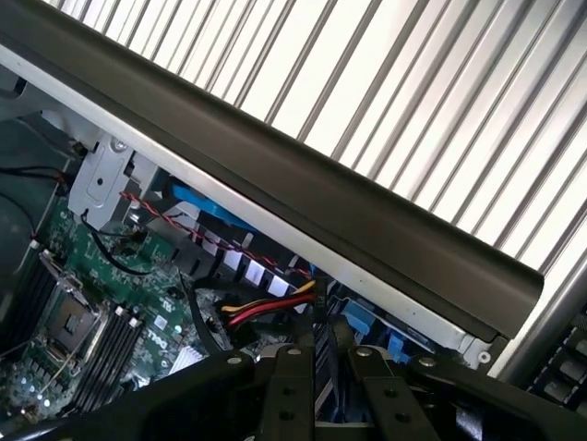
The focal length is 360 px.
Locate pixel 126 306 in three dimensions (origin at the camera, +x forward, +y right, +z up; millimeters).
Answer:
(393, -182, -94)

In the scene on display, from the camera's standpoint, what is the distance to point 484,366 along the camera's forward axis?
0.517 feet

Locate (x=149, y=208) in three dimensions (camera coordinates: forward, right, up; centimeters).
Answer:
(21.3, -8.5, 0.7)

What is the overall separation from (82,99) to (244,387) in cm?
20.8

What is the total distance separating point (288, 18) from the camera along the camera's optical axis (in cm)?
36.7

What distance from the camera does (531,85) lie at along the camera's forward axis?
304 millimetres

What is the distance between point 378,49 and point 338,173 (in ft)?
0.717

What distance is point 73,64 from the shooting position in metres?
0.223

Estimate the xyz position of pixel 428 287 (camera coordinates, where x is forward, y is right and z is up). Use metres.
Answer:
(0.163, 0.061, -0.030)

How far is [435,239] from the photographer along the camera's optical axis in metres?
0.165

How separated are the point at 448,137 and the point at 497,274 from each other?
0.650 ft

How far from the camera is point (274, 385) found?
0.280 feet

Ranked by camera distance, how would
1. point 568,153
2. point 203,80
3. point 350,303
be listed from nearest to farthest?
point 350,303 → point 568,153 → point 203,80

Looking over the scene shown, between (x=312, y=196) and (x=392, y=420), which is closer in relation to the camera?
(x=392, y=420)

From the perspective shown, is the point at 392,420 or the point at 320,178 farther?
the point at 320,178

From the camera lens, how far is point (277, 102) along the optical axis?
1.217ft

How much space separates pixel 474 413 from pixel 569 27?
346mm

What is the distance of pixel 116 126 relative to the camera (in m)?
0.215

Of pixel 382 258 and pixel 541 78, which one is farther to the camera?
pixel 541 78

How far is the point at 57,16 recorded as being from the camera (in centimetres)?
23.5

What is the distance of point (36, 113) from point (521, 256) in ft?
1.446

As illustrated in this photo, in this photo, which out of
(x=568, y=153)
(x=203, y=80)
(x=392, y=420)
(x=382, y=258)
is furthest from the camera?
(x=203, y=80)

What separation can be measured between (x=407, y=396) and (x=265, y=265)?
0.180 m
